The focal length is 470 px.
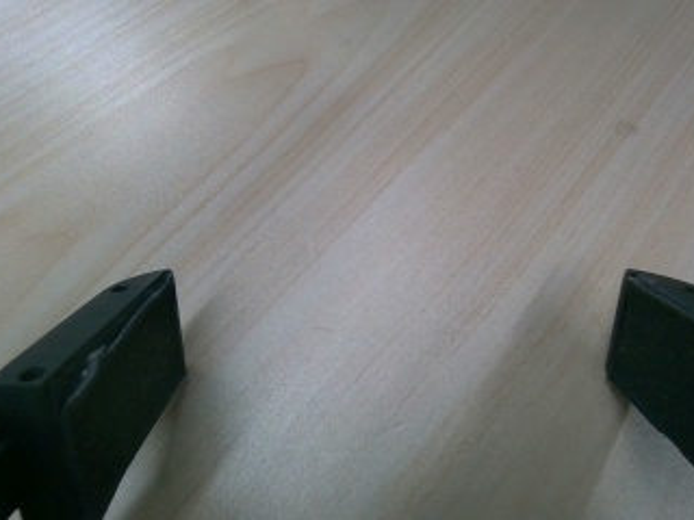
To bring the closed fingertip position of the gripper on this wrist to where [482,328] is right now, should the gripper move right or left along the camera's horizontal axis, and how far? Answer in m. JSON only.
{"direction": "right", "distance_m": 0.020}

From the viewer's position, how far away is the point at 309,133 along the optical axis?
129 millimetres

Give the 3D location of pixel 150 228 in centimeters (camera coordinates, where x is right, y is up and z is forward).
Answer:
(-4.8, 0.8, 11.5)

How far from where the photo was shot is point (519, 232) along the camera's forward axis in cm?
11.5

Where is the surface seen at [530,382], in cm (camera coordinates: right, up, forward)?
(3.9, -2.6, 9.9)

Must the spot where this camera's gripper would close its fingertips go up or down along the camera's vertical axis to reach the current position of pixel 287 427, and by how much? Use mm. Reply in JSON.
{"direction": "down", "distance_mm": 27}

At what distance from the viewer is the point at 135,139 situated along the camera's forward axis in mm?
128

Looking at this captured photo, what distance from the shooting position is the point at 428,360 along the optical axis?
10.0cm

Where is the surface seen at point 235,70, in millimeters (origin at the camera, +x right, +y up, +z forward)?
(-33, 57, 140)

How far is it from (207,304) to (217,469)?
0.114 feet

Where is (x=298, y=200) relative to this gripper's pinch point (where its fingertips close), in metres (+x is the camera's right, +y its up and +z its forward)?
(-0.023, 0.022, 0.006)

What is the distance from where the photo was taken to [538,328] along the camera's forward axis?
104 millimetres

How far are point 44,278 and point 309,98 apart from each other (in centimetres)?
8.3

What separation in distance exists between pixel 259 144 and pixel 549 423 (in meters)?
0.10

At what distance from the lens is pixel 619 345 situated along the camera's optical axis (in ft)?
0.29

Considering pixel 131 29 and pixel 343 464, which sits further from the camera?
pixel 131 29

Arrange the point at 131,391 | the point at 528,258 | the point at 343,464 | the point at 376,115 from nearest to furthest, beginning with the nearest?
the point at 131,391 < the point at 343,464 < the point at 528,258 < the point at 376,115

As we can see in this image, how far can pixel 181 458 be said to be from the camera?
0.299 ft

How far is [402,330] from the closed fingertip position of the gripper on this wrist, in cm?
1.3

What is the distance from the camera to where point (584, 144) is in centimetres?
12.8

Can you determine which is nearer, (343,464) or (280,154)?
(343,464)

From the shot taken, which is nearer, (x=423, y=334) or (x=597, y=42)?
(x=423, y=334)

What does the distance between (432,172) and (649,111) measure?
0.07 meters

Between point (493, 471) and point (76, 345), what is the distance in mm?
76

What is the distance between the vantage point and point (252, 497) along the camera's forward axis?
0.290ft

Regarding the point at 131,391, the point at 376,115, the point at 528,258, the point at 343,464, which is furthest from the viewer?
the point at 376,115

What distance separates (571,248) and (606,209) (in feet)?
0.05
